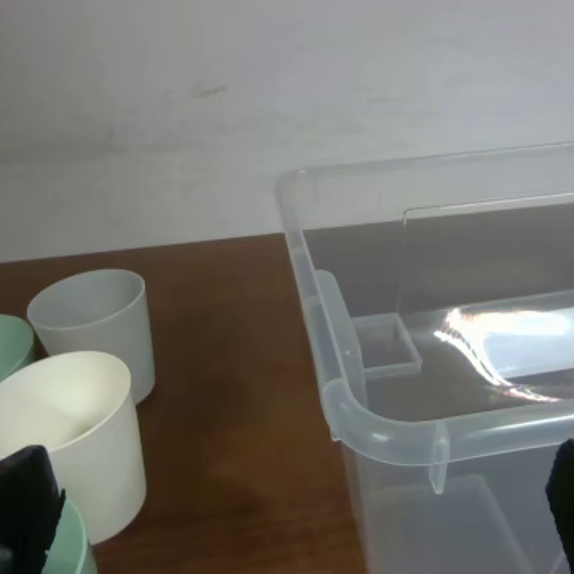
If you cut the picture in two and binned the half with the cup, which half, right or left, did you bin?
(A) left
(B) right
(A)
Where should a robot be, left or right of the cup, to push it away from the side edge of the picture it's nearest?
(A) left
(B) right
(A)
